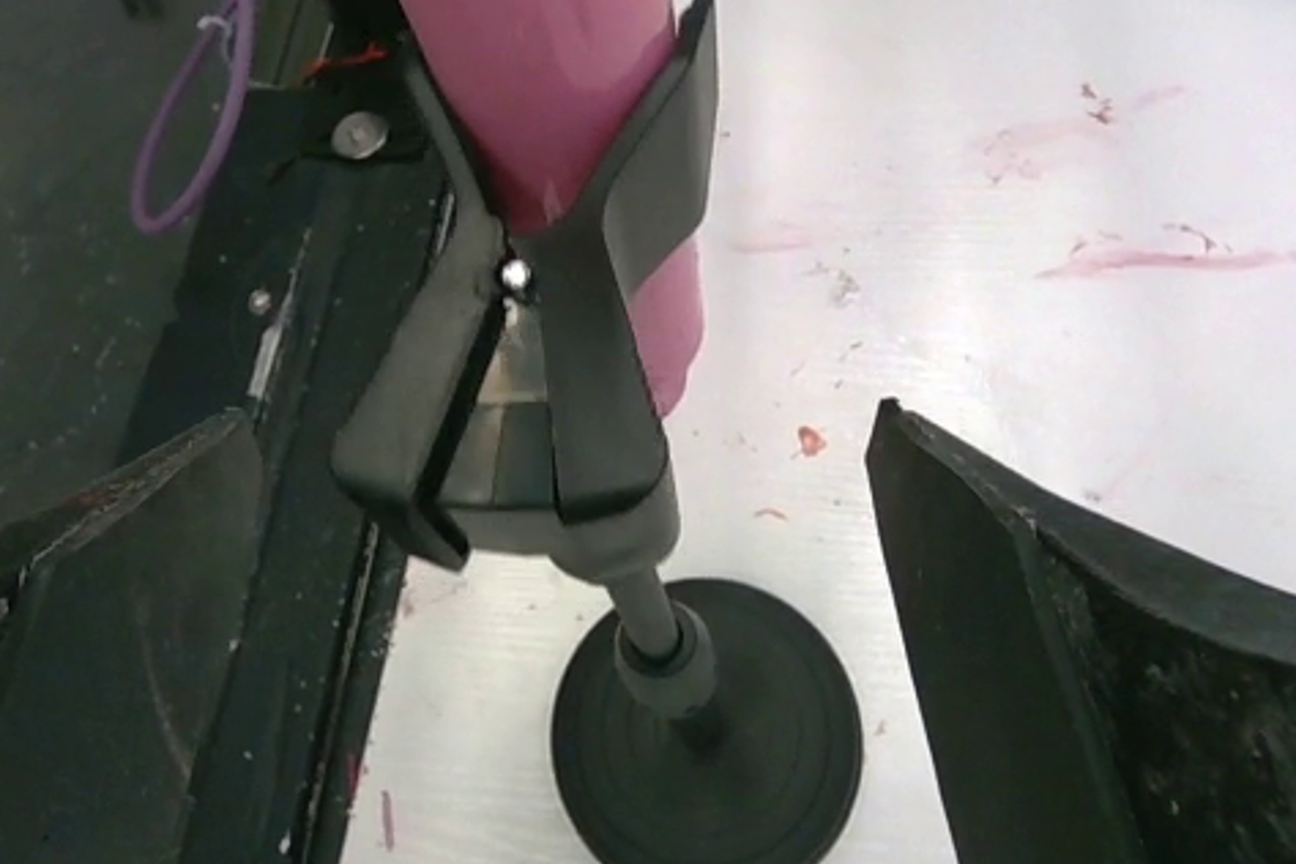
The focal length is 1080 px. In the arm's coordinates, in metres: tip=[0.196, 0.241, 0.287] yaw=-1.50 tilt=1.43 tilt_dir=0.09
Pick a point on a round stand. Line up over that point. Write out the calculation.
Round stand: pixel (704, 827)
Going straight down, the gripper lands at: (562, 440)
Error right in the image ≈ 0.000 m
Error up in the image ≈ -0.024 m
Image right, in the arm's axes = (cos(yaw), sin(yaw)) = (cos(-1.50), sin(-1.50)) = (0.071, -0.997)
Image up, in the arm's axes = (-sin(yaw), cos(yaw)) = (0.997, 0.071)
Move = error right · image right + error up · image up = 0.000 · (0.071, -0.997) + (-0.024) · (0.997, 0.071) = (-0.024, -0.002) m
Target = tip + move = (0.196, 0.241) + (-0.024, -0.002) = (0.172, 0.239) m
Length of the move = √((-0.024)² + (-0.002)²) = 0.024 m
Lined up before the move (within 0.02 m)? 0.024 ≥ 0.02, so no
